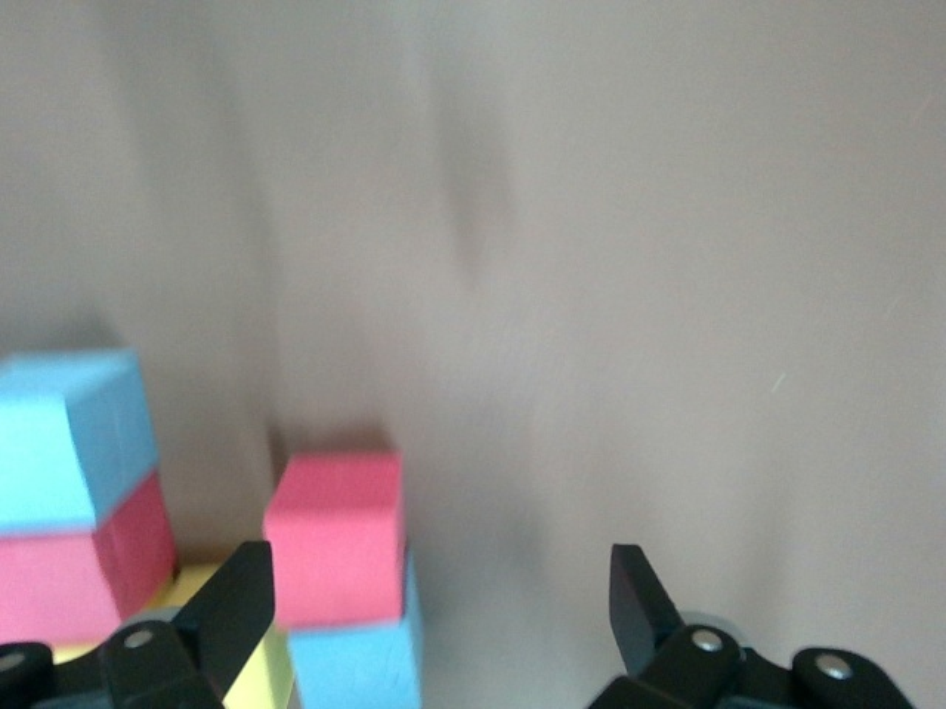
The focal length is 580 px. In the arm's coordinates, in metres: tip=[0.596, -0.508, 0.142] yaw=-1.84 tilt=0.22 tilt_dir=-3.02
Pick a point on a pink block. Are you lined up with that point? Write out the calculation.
Pink block: pixel (333, 525)
Going straight down, the gripper lands at: (433, 398)
Gap right in the picture ≈ -0.045 m
Gap up in the picture ≈ -0.028 m
Picture right, in the arm's axes = (cos(yaw), sin(yaw)) = (cos(-1.84), sin(-1.84)) = (-0.266, -0.964)
Picture up, in the arm's axes = (-sin(yaw), cos(yaw)) = (0.964, -0.266)
Move = gap right · picture right + gap up · picture up = -0.045 · (-0.266, -0.964) + (-0.028) · (0.964, -0.266) = (-0.015, 0.051) m
Goal = tip + move = (0.596, -0.508) + (-0.015, 0.051) = (0.581, -0.457) m
Distance to move = √((-0.015)² + 0.051²) = 0.053 m
Lined up (within 0.02 m)? 0.053 ≥ 0.02, so no
